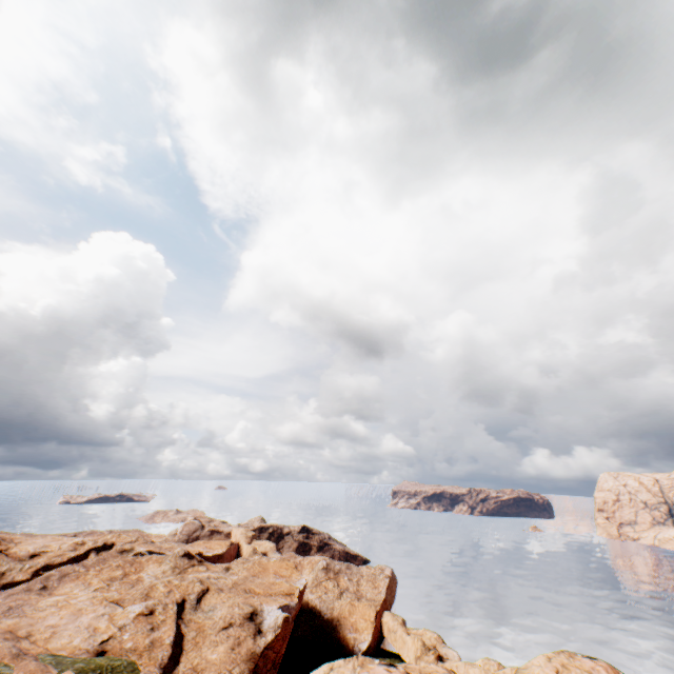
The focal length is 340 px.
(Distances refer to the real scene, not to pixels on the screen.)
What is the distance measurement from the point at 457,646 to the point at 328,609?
71.0 ft

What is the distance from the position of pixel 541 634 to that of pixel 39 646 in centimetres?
7366

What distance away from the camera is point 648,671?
49.6 meters

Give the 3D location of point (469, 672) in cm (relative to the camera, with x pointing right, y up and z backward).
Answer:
(1634, -4146, -4166)

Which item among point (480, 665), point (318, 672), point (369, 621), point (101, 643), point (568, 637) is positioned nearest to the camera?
point (318, 672)

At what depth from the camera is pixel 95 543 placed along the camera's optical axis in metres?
66.6

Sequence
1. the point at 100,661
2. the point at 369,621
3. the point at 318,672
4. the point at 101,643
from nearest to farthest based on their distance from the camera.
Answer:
the point at 318,672
the point at 100,661
the point at 101,643
the point at 369,621

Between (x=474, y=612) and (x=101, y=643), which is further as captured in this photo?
(x=474, y=612)

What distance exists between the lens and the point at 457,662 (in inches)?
1706

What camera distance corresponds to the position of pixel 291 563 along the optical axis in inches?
2111

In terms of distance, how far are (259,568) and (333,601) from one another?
16.6 metres

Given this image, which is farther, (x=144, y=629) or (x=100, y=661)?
(x=144, y=629)

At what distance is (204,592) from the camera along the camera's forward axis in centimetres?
4119

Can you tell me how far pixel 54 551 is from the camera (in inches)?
2488

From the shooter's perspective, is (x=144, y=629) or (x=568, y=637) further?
(x=568, y=637)

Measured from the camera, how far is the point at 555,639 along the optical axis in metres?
57.9

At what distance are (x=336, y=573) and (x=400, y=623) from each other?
18.1 meters

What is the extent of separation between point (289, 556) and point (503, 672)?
42.9m

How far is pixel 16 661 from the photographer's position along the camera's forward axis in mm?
25797

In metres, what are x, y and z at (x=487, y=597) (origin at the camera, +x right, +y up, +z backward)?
(33.62, -58.39, -75.50)

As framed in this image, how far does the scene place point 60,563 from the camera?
5778cm

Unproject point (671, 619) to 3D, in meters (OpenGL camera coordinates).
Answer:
(67.03, -56.69, -67.56)

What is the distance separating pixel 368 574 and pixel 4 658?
55853 mm
